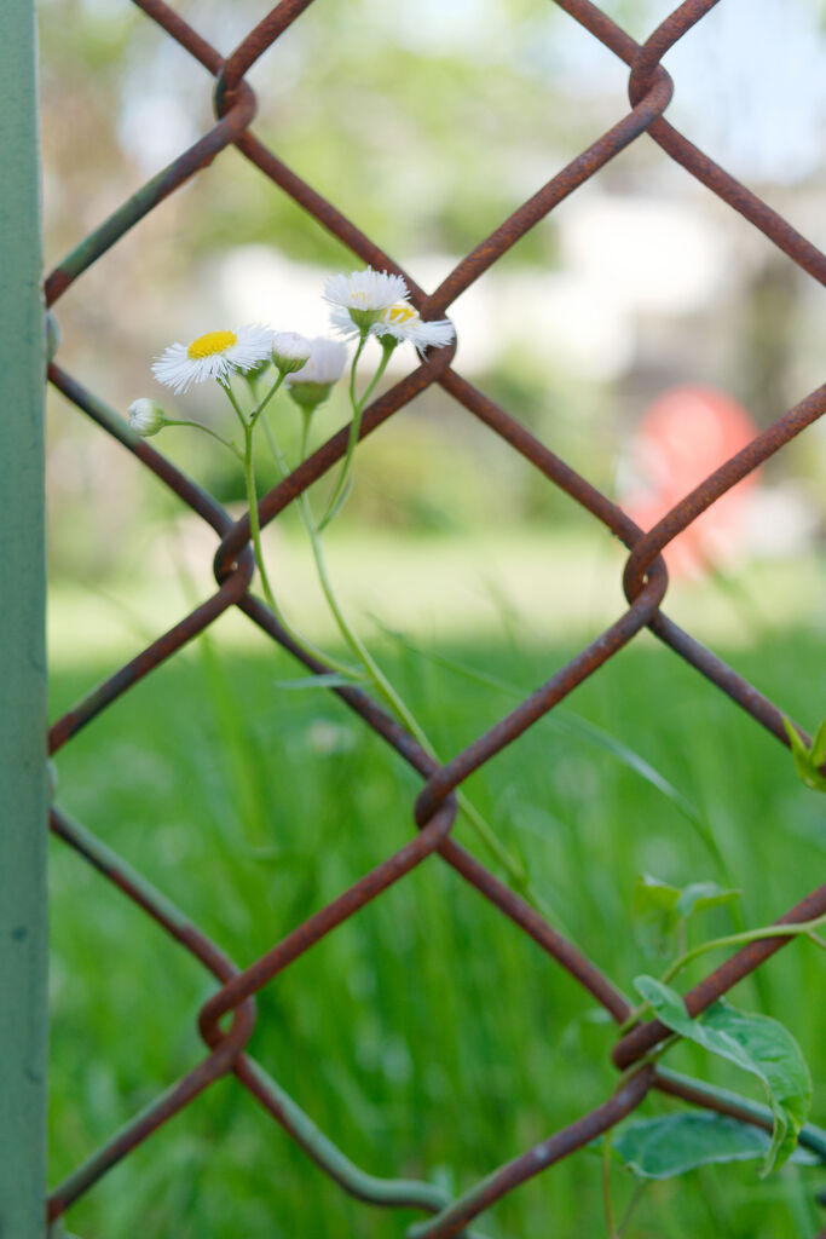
Question: Estimate the distance that separates point (0, 321) and the daisy with yellow center near (213, 357). (Unit: inches)
Answer: Approximately 1.5 in

Question: In this picture, how far from the camera is point (21, 410), in inches?
Answer: Approximately 11.6 in

Question: Estimate the camera's range to the daisy with yellow center near (213, 357). (Unit: inches)
Answer: Approximately 11.1 in

Question: Next, the distance between point (21, 410) and the small green leaf near (689, 1142). (Unit: inches)
Answer: Approximately 6.6 in

Question: i need the depth for the small green leaf near (689, 1142)
(Unit: inches)
Answer: Approximately 12.3 in

Question: How far would I have to move to get from point (415, 318) to point (232, 1061) in a straight line, in inches?
Answer: Approximately 5.4 in

Question: Find the distance between point (415, 318) and the camera. (Unit: inches)
Answer: Approximately 11.2 in

